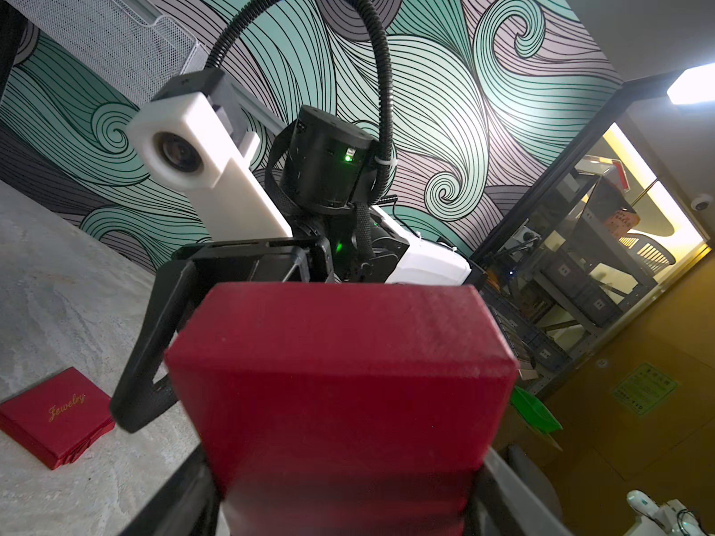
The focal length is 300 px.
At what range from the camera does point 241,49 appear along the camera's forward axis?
57.6 cm

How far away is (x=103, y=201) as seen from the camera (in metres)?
0.631

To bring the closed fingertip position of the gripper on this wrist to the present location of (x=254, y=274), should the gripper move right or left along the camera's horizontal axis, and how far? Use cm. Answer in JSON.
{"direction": "left", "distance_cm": 4.8}

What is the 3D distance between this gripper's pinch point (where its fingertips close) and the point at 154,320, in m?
0.104

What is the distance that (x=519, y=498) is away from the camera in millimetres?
68

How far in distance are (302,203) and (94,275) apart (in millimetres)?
530

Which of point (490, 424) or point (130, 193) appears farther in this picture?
point (130, 193)

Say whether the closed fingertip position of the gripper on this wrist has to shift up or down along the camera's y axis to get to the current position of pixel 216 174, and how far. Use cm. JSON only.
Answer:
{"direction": "up", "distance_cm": 9.2}

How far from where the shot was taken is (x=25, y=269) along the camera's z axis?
0.440 meters

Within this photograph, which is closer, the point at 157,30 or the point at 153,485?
the point at 153,485

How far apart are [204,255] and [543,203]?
2.530 ft

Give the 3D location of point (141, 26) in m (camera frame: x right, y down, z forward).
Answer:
(-0.361, -0.377, 0.481)

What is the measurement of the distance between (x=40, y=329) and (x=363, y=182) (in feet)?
1.630

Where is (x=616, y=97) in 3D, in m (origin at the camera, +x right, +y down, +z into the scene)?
(0.542, -0.338, 0.683)

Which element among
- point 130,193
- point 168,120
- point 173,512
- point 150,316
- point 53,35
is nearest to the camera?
point 173,512

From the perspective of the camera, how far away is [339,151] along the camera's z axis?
0.223m

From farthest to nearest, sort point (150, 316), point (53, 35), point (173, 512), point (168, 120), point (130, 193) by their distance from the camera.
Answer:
1. point (130, 193)
2. point (53, 35)
3. point (150, 316)
4. point (168, 120)
5. point (173, 512)

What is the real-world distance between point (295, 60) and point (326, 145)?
49.0cm

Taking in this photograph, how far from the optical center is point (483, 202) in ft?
2.426

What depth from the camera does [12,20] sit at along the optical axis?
0.487 m

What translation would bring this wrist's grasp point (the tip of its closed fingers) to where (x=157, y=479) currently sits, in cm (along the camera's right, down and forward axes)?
(-24.7, 19.7, 26.3)

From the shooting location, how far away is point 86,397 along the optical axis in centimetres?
35.1

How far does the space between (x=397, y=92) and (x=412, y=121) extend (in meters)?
0.063

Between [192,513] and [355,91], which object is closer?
[192,513]

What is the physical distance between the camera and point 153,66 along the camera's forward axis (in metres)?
0.497

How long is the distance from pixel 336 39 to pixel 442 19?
208 mm

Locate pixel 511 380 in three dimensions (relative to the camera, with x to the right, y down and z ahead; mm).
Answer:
(35, 25, 72)
